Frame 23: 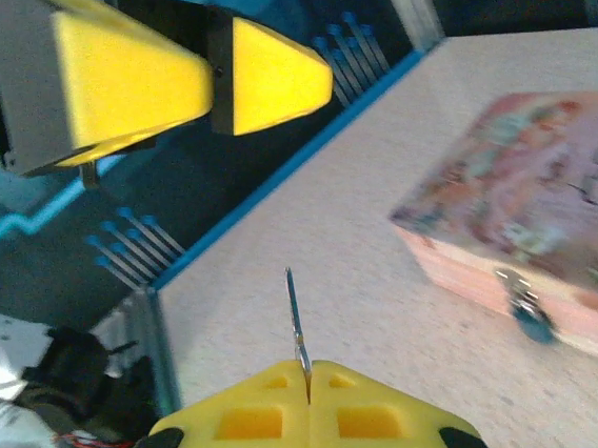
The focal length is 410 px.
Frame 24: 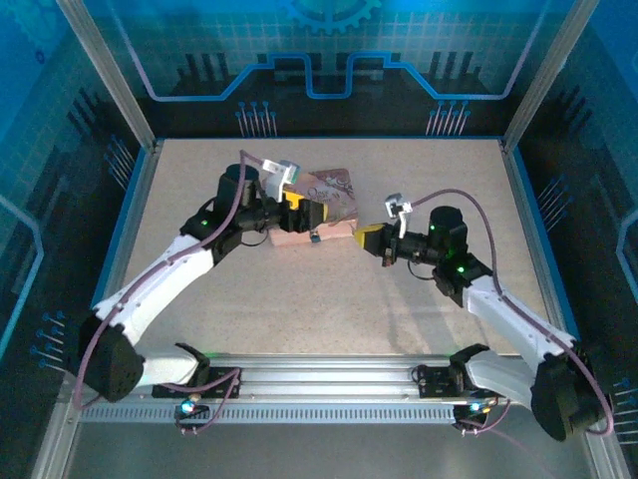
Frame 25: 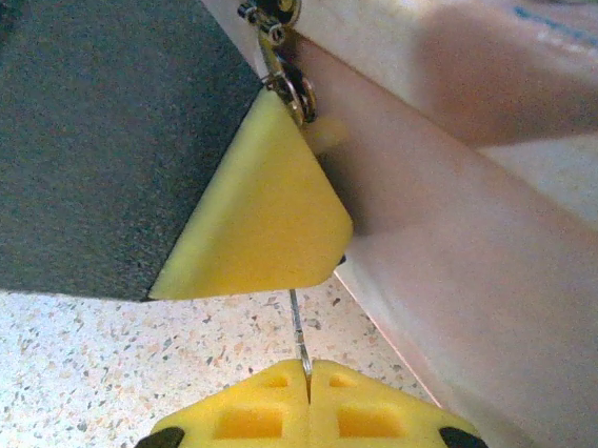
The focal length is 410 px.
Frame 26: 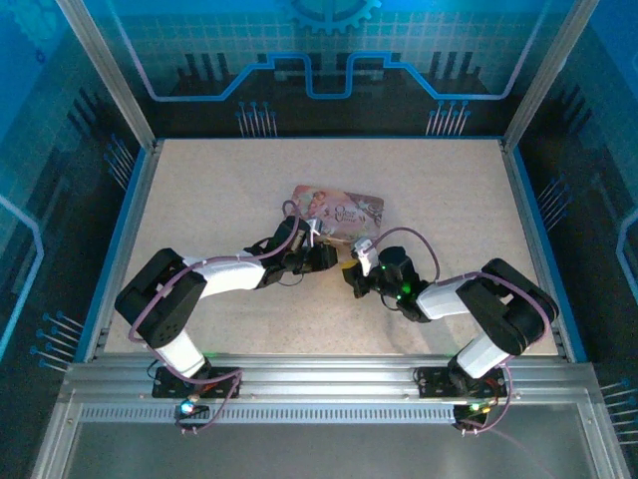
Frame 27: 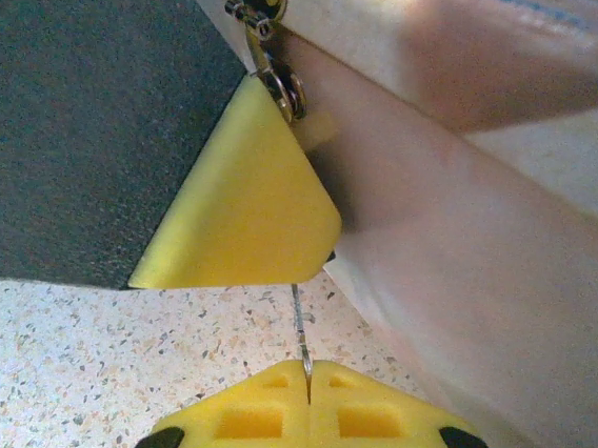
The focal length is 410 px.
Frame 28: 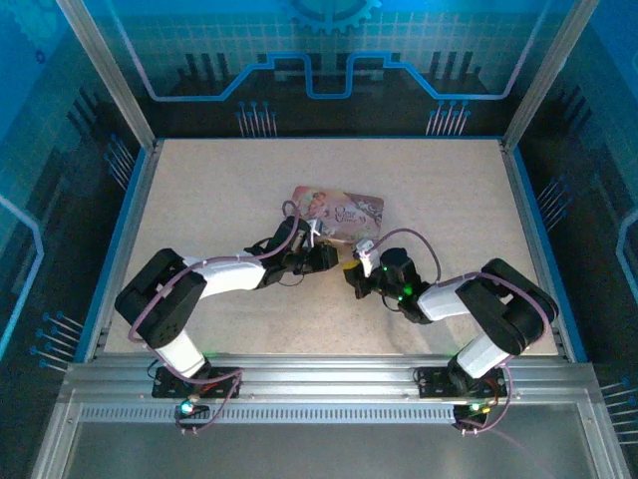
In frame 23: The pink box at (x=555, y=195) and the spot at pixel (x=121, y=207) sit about 0.660 meters from each other.
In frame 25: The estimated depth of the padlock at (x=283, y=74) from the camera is 0.080 meters.
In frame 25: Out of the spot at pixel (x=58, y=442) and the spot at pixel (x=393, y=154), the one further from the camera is the spot at pixel (x=58, y=442).
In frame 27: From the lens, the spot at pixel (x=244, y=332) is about 0.158 meters away.
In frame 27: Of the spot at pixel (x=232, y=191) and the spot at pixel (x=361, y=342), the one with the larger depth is the spot at pixel (x=361, y=342).
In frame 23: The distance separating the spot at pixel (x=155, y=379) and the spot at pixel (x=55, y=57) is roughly 0.514 meters.
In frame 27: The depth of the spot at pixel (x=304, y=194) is 0.075 meters.
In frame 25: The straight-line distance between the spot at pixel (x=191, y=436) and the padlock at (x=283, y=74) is 0.065 meters.
